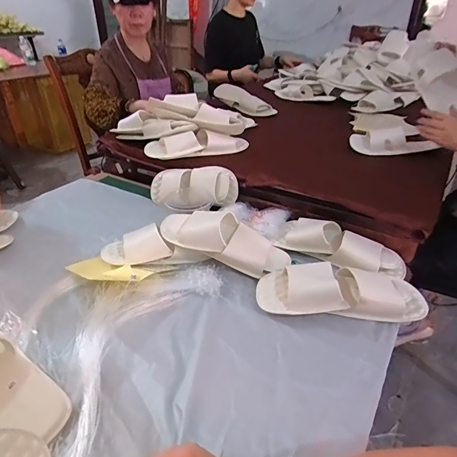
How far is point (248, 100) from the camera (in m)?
1.389
